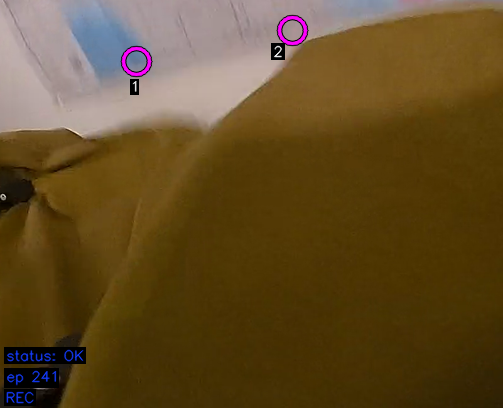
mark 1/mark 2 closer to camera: mark 2
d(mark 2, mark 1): 182 millimetres
